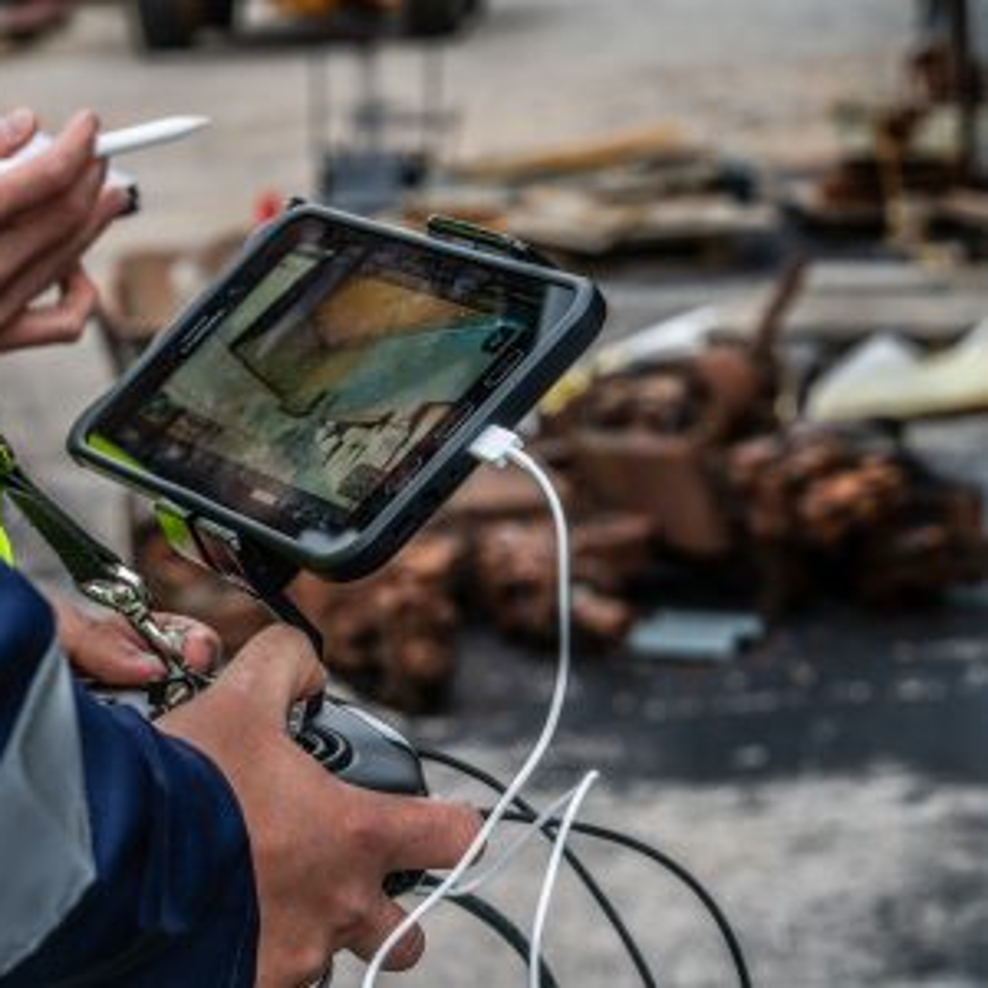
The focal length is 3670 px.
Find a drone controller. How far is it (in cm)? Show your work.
Location: (330, 742)
Edge pixels: (97, 689), (419, 765)
Size in pixels = sqrt((419 - 97)^2 + (765 - 689)^2) = 331 px
True size: about 12.7 cm
Distance from the camera = focal length * true size / size in pixels = 3670 * 12.7 / 331 = 140.8 cm
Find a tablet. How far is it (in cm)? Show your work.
Location: (334, 386)
Edge pixels: (103, 472), (591, 288)
Size in pixels = sqrt((591 - 103)^2 + (472 - 288)^2) = 522 px
True size: about 20.5 cm
Distance from the camera = focal length * true size / size in pixels = 3670 * 20.5 / 522 = 144.1 cm
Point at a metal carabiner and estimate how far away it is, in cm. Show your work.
Location: (149, 630)
Edge pixels: (110, 568), (192, 696)
Size in pixels = sqrt((192 - 110)^2 + (696 - 568)^2) = 152 px
True size: about 6.1 cm
Distance from the camera = focal length * true size / size in pixels = 3670 * 6.1 / 152 = 147.3 cm
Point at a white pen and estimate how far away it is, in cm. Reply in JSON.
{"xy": [37, 146], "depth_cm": 186.0}
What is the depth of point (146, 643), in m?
1.49
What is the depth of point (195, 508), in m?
1.44
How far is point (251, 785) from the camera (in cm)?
134.1
